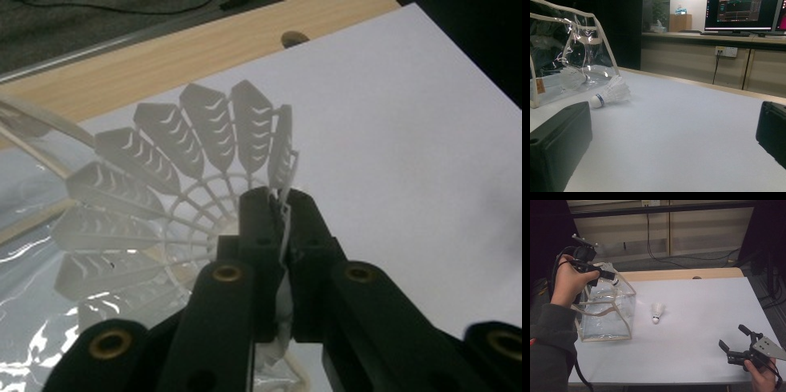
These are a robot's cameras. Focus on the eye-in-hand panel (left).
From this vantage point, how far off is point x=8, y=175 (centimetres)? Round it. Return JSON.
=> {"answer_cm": 35}
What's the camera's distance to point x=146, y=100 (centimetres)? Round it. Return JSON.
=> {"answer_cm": 42}
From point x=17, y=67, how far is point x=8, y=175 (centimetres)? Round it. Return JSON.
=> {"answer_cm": 104}
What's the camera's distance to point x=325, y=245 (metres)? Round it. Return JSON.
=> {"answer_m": 0.08}
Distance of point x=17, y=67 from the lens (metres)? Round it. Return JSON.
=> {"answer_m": 1.12}
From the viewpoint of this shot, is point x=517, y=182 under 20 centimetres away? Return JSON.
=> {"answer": false}
